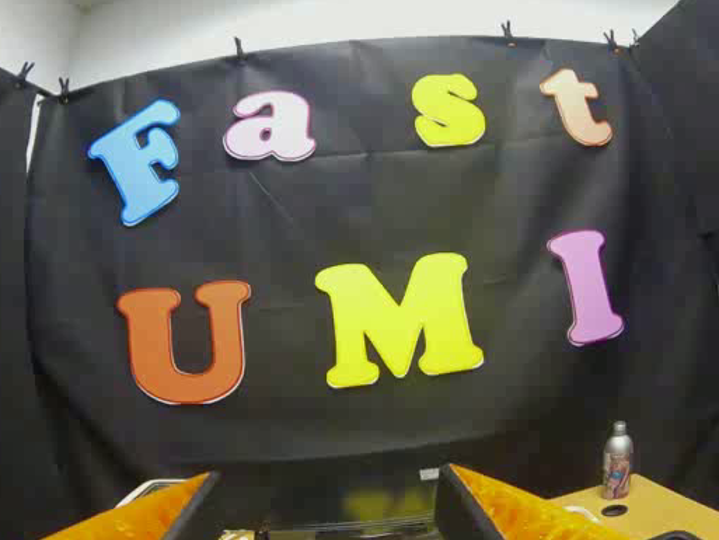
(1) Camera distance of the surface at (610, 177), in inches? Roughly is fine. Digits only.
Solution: 37
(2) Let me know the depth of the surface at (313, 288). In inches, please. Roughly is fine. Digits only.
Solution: 38
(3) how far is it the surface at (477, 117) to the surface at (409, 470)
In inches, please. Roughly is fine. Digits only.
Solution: 38
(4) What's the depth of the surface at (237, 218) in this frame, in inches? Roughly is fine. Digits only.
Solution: 39
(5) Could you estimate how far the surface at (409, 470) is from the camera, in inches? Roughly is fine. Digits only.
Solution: 33
